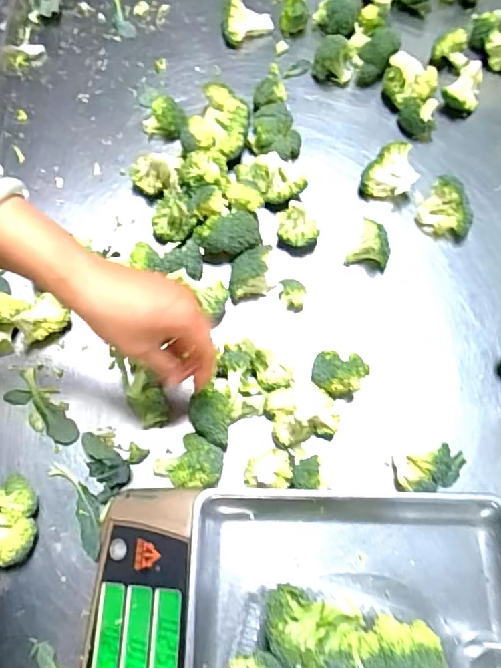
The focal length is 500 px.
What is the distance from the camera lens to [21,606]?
452 mm

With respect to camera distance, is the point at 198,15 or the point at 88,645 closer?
the point at 88,645

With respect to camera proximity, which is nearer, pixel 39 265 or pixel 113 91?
pixel 39 265

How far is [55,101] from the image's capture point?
25.71 inches

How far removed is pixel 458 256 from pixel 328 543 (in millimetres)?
377

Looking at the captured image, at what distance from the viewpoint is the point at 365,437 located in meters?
0.52

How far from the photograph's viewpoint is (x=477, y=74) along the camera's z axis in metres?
0.62

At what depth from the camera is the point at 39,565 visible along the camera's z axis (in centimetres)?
46.6

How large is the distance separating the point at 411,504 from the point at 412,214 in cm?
36.4

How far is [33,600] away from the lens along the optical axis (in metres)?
0.45

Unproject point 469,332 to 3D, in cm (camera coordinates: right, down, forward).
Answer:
(24.4, -0.1, 55.2)

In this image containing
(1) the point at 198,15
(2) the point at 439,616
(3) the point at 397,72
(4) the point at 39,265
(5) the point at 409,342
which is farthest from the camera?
(1) the point at 198,15

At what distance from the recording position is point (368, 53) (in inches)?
25.36

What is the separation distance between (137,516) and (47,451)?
0.13 m

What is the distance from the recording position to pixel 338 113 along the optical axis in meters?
0.66

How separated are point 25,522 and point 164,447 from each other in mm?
141

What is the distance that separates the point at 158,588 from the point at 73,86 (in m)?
0.61

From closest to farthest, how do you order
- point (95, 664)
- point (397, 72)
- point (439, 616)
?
point (439, 616) → point (95, 664) → point (397, 72)

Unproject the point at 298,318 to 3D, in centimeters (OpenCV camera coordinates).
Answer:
(5.6, -1.8, 58.0)

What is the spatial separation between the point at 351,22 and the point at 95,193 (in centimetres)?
41.6

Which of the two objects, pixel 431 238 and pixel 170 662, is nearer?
pixel 170 662

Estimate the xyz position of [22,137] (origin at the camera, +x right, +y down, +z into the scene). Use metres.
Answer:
(-0.291, -0.251, 0.633)

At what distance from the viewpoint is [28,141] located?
0.63 metres
